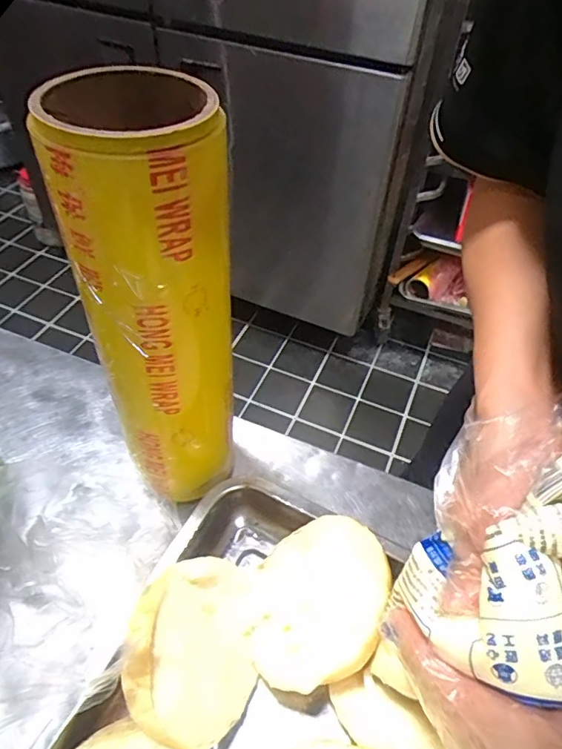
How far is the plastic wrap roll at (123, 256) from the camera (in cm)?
33.7
